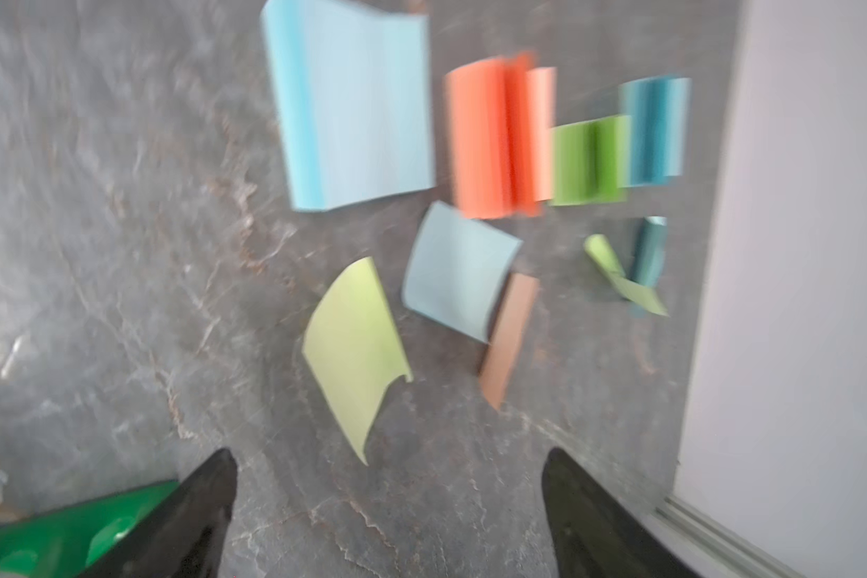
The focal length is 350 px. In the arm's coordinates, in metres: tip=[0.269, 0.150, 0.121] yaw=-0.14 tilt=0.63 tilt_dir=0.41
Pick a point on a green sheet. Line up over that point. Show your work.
Green sheet: at (353, 349)
Where the gripper would land: (282, 348)
Error right in the picture ≈ 0.039 m
Error up in the picture ≈ -0.008 m
Picture right, in the arm's axes = (cos(yaw), sin(yaw)) = (cos(-0.14), sin(-0.14)) = (0.990, -0.140)
Picture up, in the arm's axes = (-sin(yaw), cos(yaw)) = (0.140, 0.990)
Move = error right × picture right + error up × picture up = 0.039 × (0.990, -0.140) + (-0.008) × (0.140, 0.990) = (0.037, -0.013) m
New position = tip + move = (0.269, 0.150) + (0.037, -0.013) = (0.306, 0.137) m
Length of the move = √(0.037² + (-0.013)²) = 0.039 m
Lined up before moving (within 0.02 m)? 0.039 ≥ 0.02, so no
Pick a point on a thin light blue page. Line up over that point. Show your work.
Thin light blue page: at (461, 253)
Where the gripper would land: (282, 348)
Error right in the picture ≈ 0.113 m
Error up in the picture ≈ 0.041 m
Picture right, in the arm's axes = (cos(yaw), sin(yaw)) = (cos(-0.14), sin(-0.14)) = (0.990, -0.140)
Picture up, in the arm's axes = (-sin(yaw), cos(yaw)) = (0.140, 0.990)
Move = error right × picture right + error up × picture up = 0.113 × (0.990, -0.140) + 0.041 × (0.140, 0.990) = (0.118, 0.025) m
New position = tip + move = (0.269, 0.150) + (0.118, 0.025) = (0.387, 0.175) m
Length of the move = √(0.118² + 0.025²) = 0.121 m
Lined up before moving (within 0.02 m)? 0.121 ≥ 0.02, so no
